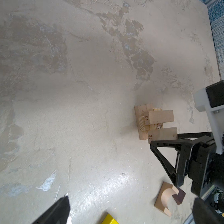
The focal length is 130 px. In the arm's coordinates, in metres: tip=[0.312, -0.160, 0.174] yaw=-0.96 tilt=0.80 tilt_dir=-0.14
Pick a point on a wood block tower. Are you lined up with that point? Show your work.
Wood block tower: at (151, 120)
Where the gripper would land if it went straight down: (74, 155)
Gap right in the picture: about 0.128 m
Gap up in the picture: about 0.056 m
Picture right, in the arm's axes = (cos(yaw), sin(yaw)) = (cos(-0.96), sin(-0.96)) = (0.574, -0.819)
Picture up, in the arm's axes = (-sin(yaw), cos(yaw)) = (0.819, 0.574)
Move = gap right * picture right + gap up * picture up = 0.128 * (0.574, -0.819) + 0.056 * (0.819, 0.574) = (0.119, -0.073) m
Target = tip + move = (0.312, -0.160) + (0.119, -0.073) = (0.431, -0.233) m
Distance to move = sqrt(0.119^2 + (-0.073)^2) = 0.140 m
Lined up (within 0.02 m)? 0.140 >= 0.02, so no
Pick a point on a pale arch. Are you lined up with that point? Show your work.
Pale arch: at (165, 197)
Where the gripper would land if it went straight down: (74, 155)
Gap right in the picture: about 0.210 m
Gap up in the picture: about -0.118 m
Picture right, in the arm's axes = (cos(yaw), sin(yaw)) = (cos(-0.96), sin(-0.96)) = (0.574, -0.819)
Picture up, in the arm's axes = (-sin(yaw), cos(yaw)) = (0.819, 0.574)
Move = gap right * picture right + gap up * picture up = 0.210 * (0.574, -0.819) + (-0.118) * (0.819, 0.574) = (0.024, -0.240) m
Target = tip + move = (0.312, -0.160) + (0.024, -0.240) = (0.336, -0.400) m
Distance to move = sqrt(0.024^2 + (-0.240)^2) = 0.241 m
Lined up (within 0.02 m)? 0.241 >= 0.02, so no
